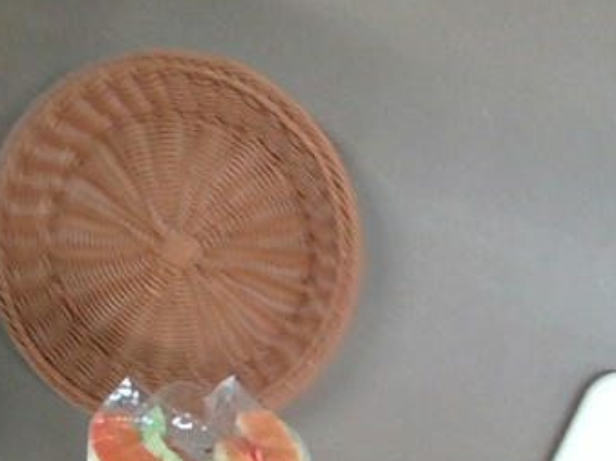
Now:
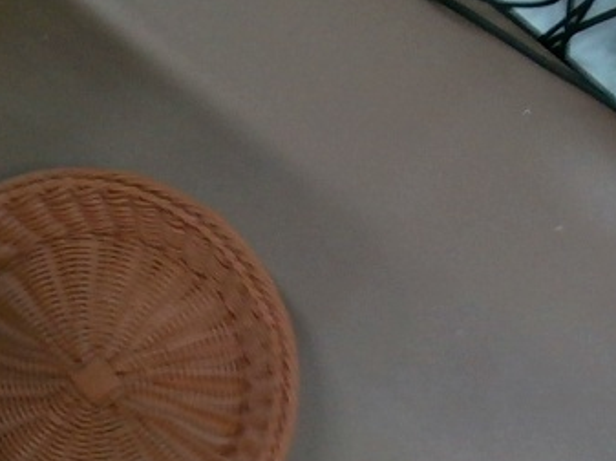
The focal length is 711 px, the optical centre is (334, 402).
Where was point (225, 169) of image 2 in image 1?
[230, 20]
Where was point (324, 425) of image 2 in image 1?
[383, 233]
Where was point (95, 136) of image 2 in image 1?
[106, 25]
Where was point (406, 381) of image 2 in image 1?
[447, 173]
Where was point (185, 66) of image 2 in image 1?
out of view
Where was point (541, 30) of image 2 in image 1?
out of view
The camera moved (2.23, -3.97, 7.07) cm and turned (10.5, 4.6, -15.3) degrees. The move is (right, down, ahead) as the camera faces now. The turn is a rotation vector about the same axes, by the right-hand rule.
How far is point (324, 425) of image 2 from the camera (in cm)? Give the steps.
In image 1: (383, 233)
Lens distortion: small
With the camera's turn undone = (383, 233) rotated by (-10.5, -4.6, 15.3) degrees = (350, 376)
Shift in y = 376 - 425 = -49 px
Pixels from centre = 376 - 402 = -26 px
Depth = (focal length * move down - pixels from centre * move ahead) / shift = (711 * (-3.97) - (-26) * 7.07) / (-49) = (-2822.67 - (-183.82)) / (-49) = -2638.85 / (-49) = 53.9 cm
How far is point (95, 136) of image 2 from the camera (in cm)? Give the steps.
In image 1: (106, 25)
Lens distortion: small
With the camera's turn undone = (106, 25) rotated by (-10.5, -4.6, 15.3) degrees = (149, 121)
Shift in x = 149 - 95 = 54 px
Pixels from centre = 149 - 334 = -185 px
Depth = (focal length * move right - pixels from centre * move ahead) / shift = (711 * 2.23 - (-185) * 7.07) / 54 = (1585.53 - (-1307.95)) / 54 = 2893.48 / 54 = 53.6 cm
